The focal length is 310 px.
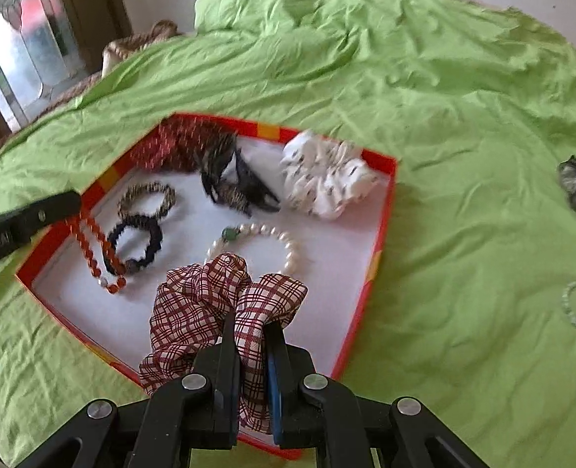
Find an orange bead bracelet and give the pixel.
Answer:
(97, 256)

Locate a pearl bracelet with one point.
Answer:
(278, 243)

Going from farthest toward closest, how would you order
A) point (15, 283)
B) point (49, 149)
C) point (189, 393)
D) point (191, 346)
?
point (49, 149) > point (15, 283) > point (191, 346) > point (189, 393)

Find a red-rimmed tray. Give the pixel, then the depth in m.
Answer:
(385, 219), 0.233 m

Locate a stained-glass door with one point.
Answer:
[6,1]

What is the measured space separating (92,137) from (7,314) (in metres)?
0.260

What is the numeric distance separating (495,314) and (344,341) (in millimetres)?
131

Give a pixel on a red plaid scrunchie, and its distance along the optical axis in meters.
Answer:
(219,303), 0.126 meters

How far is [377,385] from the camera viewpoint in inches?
6.91

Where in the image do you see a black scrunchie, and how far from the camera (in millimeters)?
[137, 243], 238 millimeters

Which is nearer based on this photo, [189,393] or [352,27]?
[189,393]

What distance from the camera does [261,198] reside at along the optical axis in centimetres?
23.7

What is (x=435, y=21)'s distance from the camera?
0.365 m

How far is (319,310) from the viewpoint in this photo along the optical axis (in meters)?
0.208

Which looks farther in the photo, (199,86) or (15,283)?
(199,86)

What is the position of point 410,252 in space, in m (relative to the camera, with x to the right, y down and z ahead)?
(0.102, 0.014, 0.237)

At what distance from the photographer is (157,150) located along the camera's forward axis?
282 millimetres

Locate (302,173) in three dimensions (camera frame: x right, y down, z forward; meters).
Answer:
(0.013, -0.052, 0.258)

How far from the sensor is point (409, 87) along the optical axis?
0.421 meters

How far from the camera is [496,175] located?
0.990 feet

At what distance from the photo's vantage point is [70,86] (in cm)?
77.0

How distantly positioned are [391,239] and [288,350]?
0.180 meters

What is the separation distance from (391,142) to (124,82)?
0.466 meters
